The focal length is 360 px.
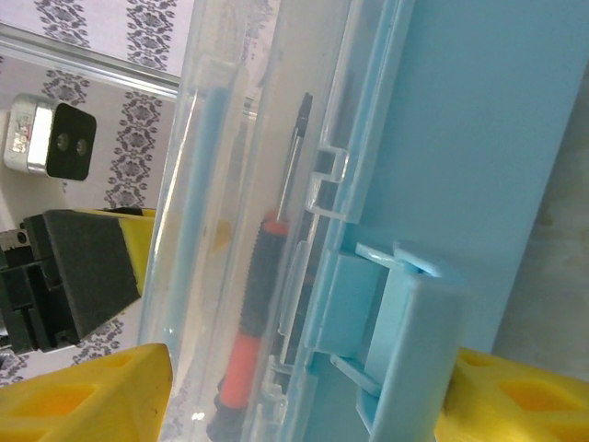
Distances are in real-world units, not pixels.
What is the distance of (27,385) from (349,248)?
7.7cm

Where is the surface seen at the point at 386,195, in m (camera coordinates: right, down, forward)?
(0.025, -0.008, 0.099)

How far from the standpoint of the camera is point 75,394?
7.0 centimetres

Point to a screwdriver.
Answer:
[252, 303]

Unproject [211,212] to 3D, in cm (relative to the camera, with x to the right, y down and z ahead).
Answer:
(-2.7, -0.4, 11.9)

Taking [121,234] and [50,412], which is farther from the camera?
[121,234]

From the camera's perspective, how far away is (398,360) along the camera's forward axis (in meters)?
0.065

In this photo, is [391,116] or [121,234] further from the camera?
[121,234]

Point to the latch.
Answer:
(405,303)

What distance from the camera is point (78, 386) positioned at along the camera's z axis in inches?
2.75

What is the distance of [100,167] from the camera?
2.221 feet

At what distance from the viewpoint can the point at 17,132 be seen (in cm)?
18.9

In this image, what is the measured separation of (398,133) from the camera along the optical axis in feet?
0.319

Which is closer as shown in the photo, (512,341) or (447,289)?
(447,289)

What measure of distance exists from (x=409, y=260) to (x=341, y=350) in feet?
0.121

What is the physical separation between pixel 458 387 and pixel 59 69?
0.826 metres

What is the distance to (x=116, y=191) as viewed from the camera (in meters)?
0.683

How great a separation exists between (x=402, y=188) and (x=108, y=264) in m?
0.134

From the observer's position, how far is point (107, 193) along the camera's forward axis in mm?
675
